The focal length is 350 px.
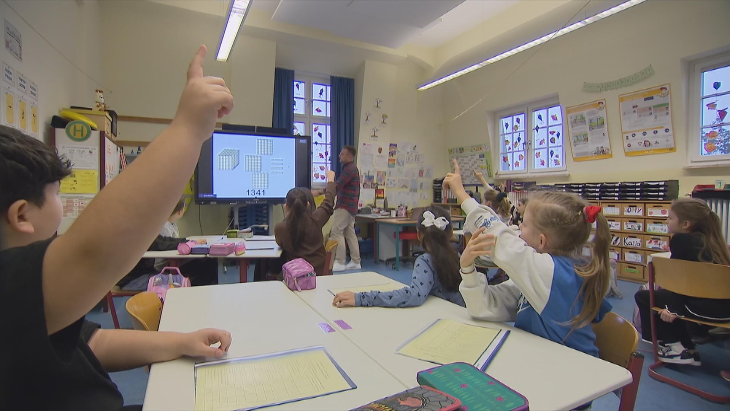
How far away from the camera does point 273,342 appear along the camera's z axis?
105cm

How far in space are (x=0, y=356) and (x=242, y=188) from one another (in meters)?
4.29

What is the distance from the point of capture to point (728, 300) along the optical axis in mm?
2020

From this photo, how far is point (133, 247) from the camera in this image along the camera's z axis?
1.31 ft

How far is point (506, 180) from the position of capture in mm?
6066

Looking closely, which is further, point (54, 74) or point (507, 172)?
point (507, 172)

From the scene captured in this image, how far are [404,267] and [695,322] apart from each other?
11.5ft

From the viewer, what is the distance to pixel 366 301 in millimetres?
1384

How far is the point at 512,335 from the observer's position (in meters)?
1.13

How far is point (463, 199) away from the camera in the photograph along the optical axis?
52.0 inches

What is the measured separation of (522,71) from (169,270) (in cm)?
562

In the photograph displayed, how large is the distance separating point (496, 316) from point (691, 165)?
166 inches

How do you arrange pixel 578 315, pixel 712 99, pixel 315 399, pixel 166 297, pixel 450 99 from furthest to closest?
pixel 450 99 > pixel 712 99 > pixel 166 297 > pixel 578 315 > pixel 315 399

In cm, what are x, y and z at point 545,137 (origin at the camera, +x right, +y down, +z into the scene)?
(287, -109, 558)

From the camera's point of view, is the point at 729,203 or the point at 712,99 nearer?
the point at 729,203

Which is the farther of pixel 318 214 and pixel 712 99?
pixel 712 99

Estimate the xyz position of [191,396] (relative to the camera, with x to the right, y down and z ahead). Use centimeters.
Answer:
(-37, 41, 75)

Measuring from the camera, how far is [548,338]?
3.75 feet

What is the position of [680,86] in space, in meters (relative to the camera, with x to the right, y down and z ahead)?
(3.56, -1.34, 3.96)

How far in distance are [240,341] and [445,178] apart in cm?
92

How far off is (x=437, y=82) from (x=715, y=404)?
4989mm

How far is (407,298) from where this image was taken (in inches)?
54.8

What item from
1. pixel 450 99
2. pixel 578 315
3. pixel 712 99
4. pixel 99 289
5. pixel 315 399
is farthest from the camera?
pixel 450 99
